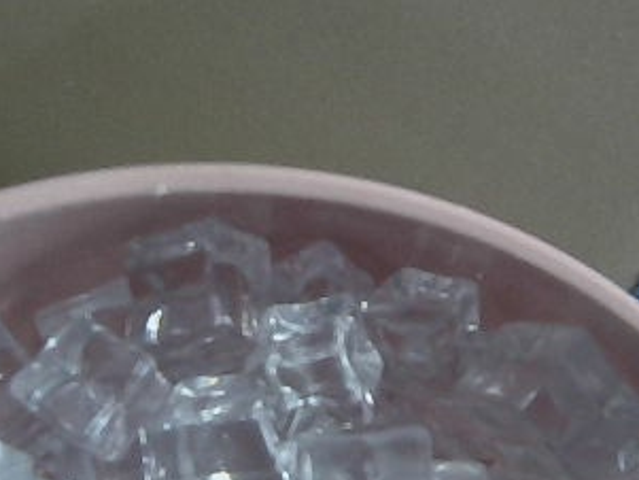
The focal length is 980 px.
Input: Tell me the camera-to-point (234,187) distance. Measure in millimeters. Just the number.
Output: 129
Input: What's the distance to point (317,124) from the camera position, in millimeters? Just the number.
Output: 228
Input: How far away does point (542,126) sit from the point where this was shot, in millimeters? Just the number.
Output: 231
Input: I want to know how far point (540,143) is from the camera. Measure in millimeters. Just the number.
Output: 232
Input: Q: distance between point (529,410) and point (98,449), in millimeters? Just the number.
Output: 78
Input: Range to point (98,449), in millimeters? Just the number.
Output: 177
